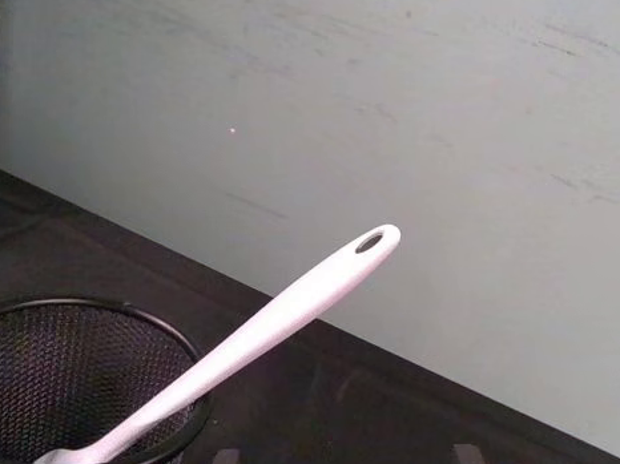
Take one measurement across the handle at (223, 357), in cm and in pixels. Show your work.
Actual span ≈ 12.9 cm
Endpoints: (91, 454), (399, 231)
Apparent span = √((399 − 91)² + (454 − 231)²) = 380 px
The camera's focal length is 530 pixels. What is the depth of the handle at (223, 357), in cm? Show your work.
Distance = focal length × actual span / apparent span = 530 × 12.9 / 380 = 18.0 cm
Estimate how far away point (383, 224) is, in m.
0.713
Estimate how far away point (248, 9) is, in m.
0.668
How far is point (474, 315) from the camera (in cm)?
72.3
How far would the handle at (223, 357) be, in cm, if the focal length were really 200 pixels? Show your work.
Distance = focal length × actual span / apparent span = 200 × 12.9 / 380 = 6.8 cm
